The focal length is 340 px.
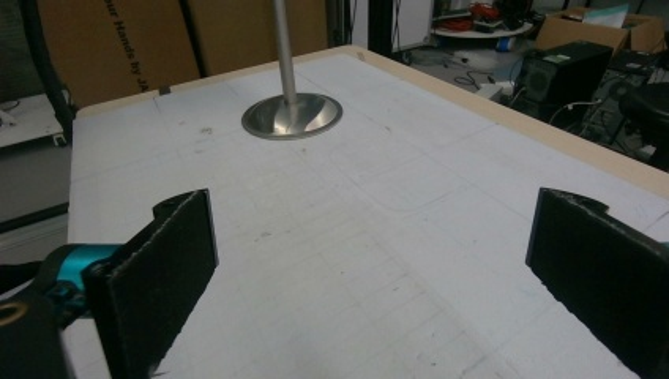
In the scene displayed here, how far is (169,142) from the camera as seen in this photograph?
1.509ft

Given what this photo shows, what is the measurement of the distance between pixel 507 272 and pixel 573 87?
180.7 cm

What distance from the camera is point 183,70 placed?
191.7 cm

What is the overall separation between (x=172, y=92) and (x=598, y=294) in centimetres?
66.5

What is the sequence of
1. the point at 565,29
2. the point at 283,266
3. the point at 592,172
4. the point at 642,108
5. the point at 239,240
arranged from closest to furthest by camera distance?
the point at 283,266 < the point at 239,240 < the point at 592,172 < the point at 642,108 < the point at 565,29

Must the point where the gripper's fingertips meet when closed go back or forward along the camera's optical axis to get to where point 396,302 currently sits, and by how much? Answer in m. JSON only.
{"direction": "forward", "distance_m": 0.138}

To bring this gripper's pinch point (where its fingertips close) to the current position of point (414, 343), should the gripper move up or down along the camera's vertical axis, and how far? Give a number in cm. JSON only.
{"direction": "down", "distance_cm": 9.5}

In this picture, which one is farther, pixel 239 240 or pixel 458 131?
pixel 458 131

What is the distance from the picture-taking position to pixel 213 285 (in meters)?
0.270

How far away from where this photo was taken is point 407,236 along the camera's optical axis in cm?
30.2

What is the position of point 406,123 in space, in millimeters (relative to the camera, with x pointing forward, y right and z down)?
(469, 99, -89)

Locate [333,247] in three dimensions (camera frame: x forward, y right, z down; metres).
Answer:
(0.296, 0.000, 0.050)

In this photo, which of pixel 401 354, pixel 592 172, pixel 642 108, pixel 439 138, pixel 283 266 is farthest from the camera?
pixel 642 108

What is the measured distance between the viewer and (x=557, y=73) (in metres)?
1.554

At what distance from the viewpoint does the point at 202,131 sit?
0.480 m

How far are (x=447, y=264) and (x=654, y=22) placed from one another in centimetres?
328.5

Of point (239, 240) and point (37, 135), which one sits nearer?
point (239, 240)

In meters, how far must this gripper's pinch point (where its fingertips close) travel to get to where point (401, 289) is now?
0.168

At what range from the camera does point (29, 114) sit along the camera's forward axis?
2033 millimetres

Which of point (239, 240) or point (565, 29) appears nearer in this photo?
point (239, 240)

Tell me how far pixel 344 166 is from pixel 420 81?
300 mm

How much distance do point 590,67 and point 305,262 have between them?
1.937m

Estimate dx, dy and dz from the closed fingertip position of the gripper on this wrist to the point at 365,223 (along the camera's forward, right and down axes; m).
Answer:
(0.206, 0.020, 0.025)

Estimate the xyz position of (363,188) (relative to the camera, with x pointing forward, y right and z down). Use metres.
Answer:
(0.360, 0.031, 0.000)

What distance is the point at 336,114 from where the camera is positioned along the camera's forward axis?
494 millimetres

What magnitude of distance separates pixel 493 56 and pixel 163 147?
3.196 metres

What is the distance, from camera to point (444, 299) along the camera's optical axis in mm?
250
